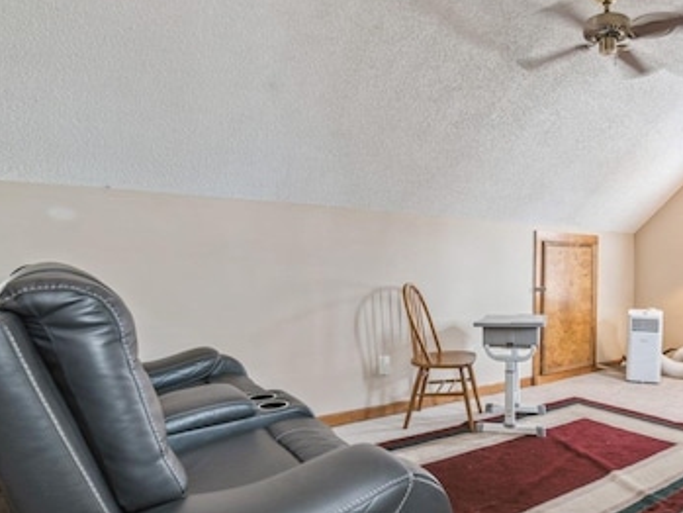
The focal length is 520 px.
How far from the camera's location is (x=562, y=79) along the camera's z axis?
3.31 m

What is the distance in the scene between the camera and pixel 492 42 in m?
2.93

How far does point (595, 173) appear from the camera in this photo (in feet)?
14.2

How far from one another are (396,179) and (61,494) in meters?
2.97

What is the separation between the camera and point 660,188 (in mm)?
4928

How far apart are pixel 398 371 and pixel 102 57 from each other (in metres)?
2.75

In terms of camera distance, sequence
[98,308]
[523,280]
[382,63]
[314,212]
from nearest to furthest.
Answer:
[98,308] < [382,63] < [314,212] < [523,280]

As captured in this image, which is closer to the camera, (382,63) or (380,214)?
(382,63)

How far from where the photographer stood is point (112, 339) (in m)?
1.18

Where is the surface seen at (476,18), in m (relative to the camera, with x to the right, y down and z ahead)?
(0.76, -1.32, 2.78)

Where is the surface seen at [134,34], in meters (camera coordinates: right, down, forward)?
(-0.90, -1.01, 2.58)

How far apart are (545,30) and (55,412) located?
299 centimetres

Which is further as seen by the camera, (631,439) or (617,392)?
(617,392)

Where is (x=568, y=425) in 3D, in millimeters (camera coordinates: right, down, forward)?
(1619, 1204, 3497)

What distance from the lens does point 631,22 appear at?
2272mm

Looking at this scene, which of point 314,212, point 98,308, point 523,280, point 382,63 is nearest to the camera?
point 98,308

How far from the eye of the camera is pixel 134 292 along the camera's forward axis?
332cm

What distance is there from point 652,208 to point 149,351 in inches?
197

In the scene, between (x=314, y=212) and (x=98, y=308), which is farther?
(x=314, y=212)

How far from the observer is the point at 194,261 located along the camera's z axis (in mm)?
3456

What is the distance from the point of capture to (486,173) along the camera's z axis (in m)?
3.94

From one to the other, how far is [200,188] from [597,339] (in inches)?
164

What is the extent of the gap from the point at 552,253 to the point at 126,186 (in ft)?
11.9
